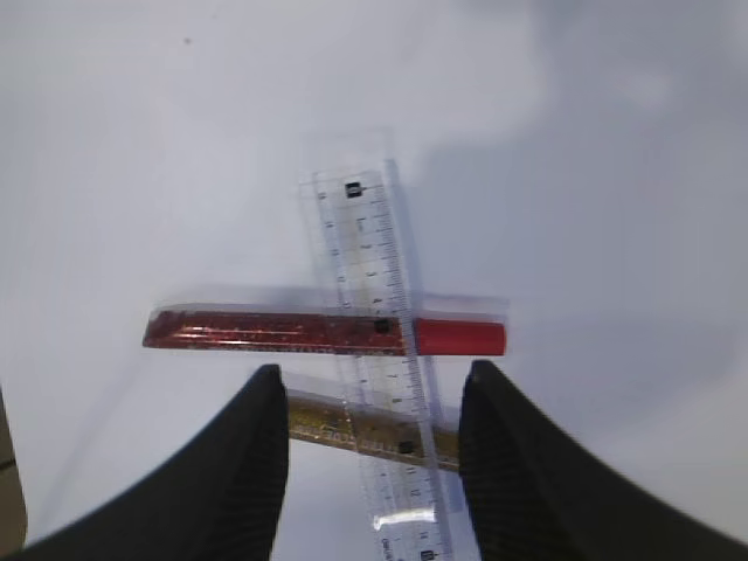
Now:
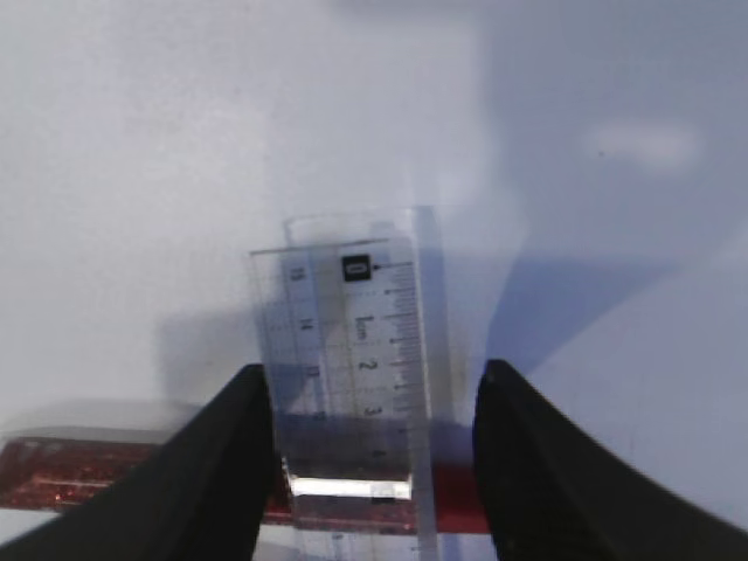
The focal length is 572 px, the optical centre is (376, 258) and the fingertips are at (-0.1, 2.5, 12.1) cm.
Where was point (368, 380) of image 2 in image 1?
[367, 255]
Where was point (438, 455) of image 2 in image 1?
[415, 311]
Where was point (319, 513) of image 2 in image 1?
[348, 341]
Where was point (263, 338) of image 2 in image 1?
[307, 234]
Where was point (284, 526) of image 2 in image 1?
[328, 353]
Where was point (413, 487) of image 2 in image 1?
[403, 334]
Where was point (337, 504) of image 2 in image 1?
[358, 334]
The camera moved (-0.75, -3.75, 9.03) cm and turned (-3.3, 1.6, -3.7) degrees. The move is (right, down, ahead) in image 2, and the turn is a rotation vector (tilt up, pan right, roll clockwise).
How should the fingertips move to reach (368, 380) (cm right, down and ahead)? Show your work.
Same point in image 1: (367, 255)
Lens distortion: small
With the camera's turn undone = (367, 255) rotated by (3.3, -1.6, 3.7) degrees = (352, 221)
Shift in y = 221 − 380 = -159 px
Pixels from centre = 221 − 258 = -37 px
Depth = (focal length × move down − pixels from centre × move ahead) / shift = (572 × (-3.75) − (-37) × 9.03) / (-159) = (-2145 − (-334.11)) / (-159) = -1810.89 / (-159) = 11.4 cm
Right of the camera = (x − centre x) × depth / focal length = (368 − 376) × 11.4 / 572 = -0.2 cm
Down from the camera = (y − centre y) × depth / focal length = (380 − 258) × 11.4 / 572 = 2.4 cm
Offset = (right, down, depth) − fingertips = (-0.2, 2.4, 11.4) − (-0.1, 2.5, 12.1) = (-0.1, -0.1, -0.7) cm
Would the fingertips close on that exact spot? yes
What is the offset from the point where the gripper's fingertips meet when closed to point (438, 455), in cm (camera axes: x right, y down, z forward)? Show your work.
Same point in image 1: (415, 311)
Lens distortion: small
With the camera's turn undone = (415, 311) rotated by (3.3, -1.6, 3.7) degrees = (396, 280)
Shift in y = 280 − 455 = -175 px
Pixels from centre = 280 − 258 = 22 px
Depth = (focal length × move down − pixels from centre × move ahead) / shift = (572 × (-3.75) − 22 × 9.03) / (-175) = (-2145 − 198.66) / (-175) = -2343.66 / (-175) = 13.4 cm
Right of the camera = (x − centre x) × depth / focal length = (438 − 376) × 13.4 / 572 = 1.5 cm
Down from the camera = (y − centre y) × depth / focal length = (455 − 258) × 13.4 / 572 = 4.6 cm
Offset = (right, down, depth) − fingertips = (1.5, 4.6, 13.4) − (-0.1, 2.5, 12.1) = (1.6, 2.1, 1.3) cm
Would the fingertips close on that exact spot? no
